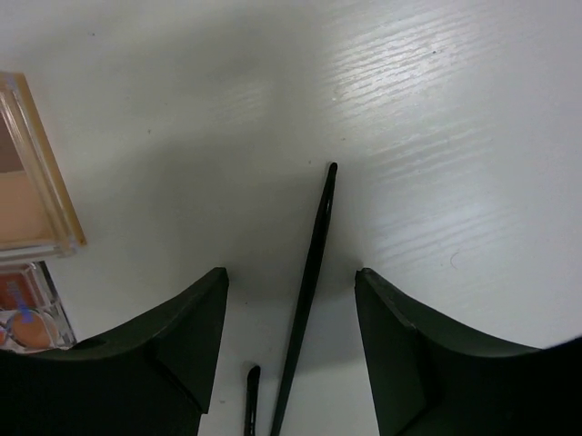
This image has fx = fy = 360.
At what distance from the camera does the thin dark stick at (309, 273) appear? (in inches) Digits only. Answer: 5.9
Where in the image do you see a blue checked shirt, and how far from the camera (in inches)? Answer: not in the image
camera to the point at (210, 102) distance pls
(in inches) Digits only. Answer: 5.0
